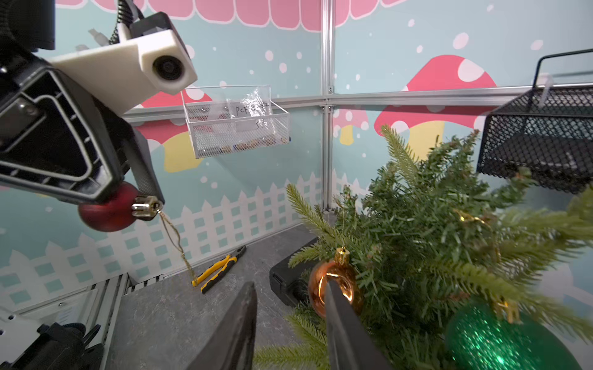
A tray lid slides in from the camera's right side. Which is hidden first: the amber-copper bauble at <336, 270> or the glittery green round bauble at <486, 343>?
the glittery green round bauble

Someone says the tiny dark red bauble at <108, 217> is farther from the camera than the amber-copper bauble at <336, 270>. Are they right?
no

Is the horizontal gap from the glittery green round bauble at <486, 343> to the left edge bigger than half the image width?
yes

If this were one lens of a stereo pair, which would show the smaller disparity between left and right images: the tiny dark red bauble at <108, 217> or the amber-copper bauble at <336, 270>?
the amber-copper bauble

